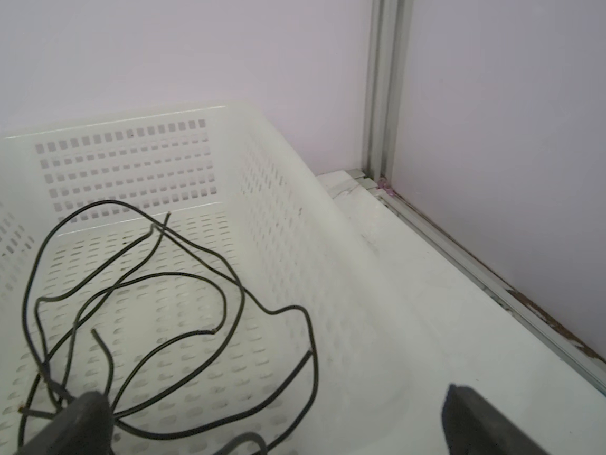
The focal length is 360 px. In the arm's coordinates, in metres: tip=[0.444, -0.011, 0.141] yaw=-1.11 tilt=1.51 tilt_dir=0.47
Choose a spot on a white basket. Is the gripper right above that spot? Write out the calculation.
White basket: at (342, 249)
Going straight down, the gripper lands: below the image
Offset right in the image ≈ 0.036 m
Offset up in the image ≈ 0.087 m
Image right, in the arm's axes = (cos(yaw), sin(yaw)) = (cos(-1.11), sin(-1.11)) = (0.445, -0.896)
Image up, in the arm's axes = (-sin(yaw), cos(yaw)) = (0.896, 0.445)
Move = offset right × image right + offset up × image up = 0.036 × (0.445, -0.896) + 0.087 × (0.896, 0.445) = (0.094, 0.006) m
New position = tip + move = (0.444, -0.011) + (0.094, 0.006) = (0.538, -0.005) m
Length of the move = √(0.094² + 0.006²) = 0.094 m
Lined up (within 0.02 m)? 0.094 ≥ 0.02, so no
